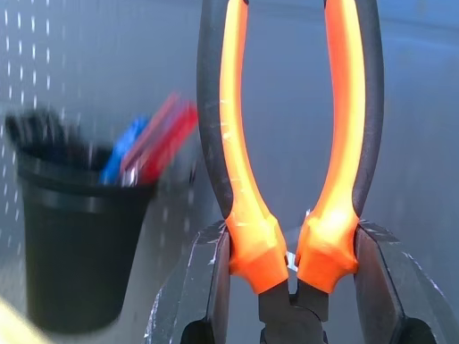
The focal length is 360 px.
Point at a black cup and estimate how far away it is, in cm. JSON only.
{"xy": [83, 224], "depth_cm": 20.3}
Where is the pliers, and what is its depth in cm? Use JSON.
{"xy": [294, 339], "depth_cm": 11.3}
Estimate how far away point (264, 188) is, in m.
0.24
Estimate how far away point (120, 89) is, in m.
0.30
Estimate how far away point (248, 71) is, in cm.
23.2
